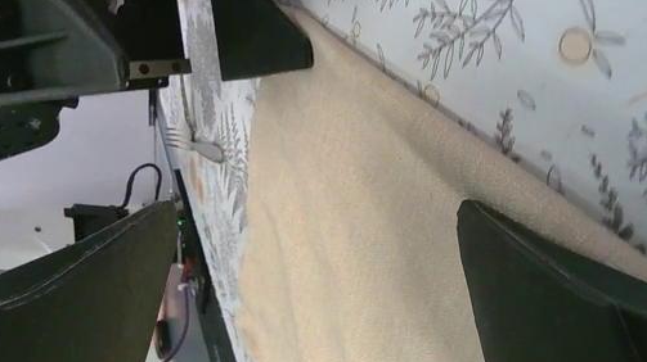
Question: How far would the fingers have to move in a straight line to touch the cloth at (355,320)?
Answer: Approx. 9.5 cm.

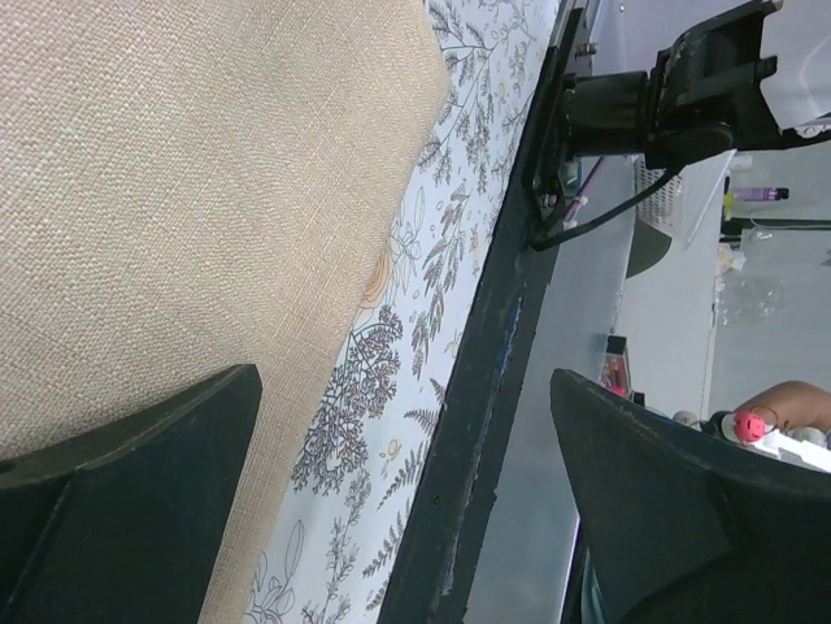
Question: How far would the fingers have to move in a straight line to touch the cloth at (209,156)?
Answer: Approx. 7.9 cm.

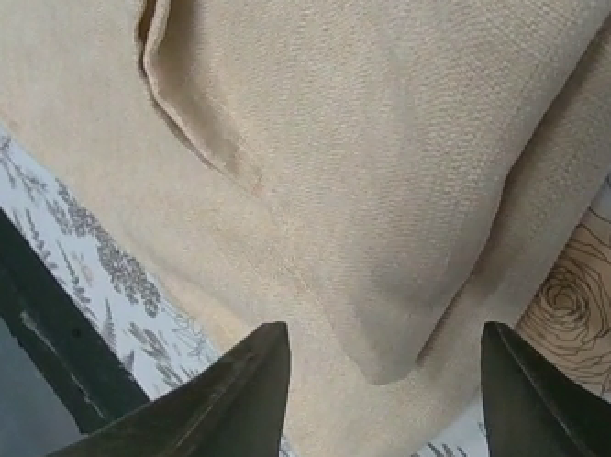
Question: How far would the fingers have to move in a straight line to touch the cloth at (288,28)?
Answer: Approx. 8.1 cm.

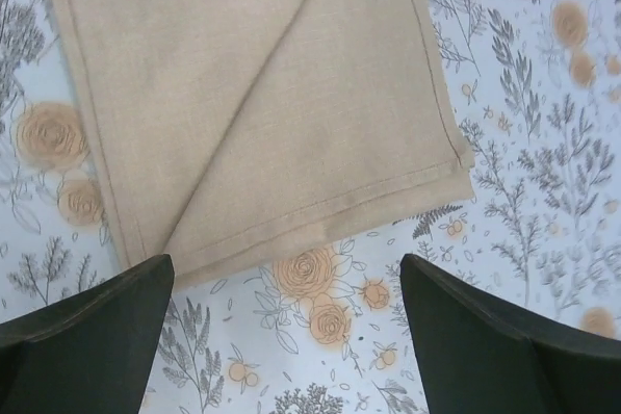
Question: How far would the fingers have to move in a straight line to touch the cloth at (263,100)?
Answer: Approx. 14.9 cm.

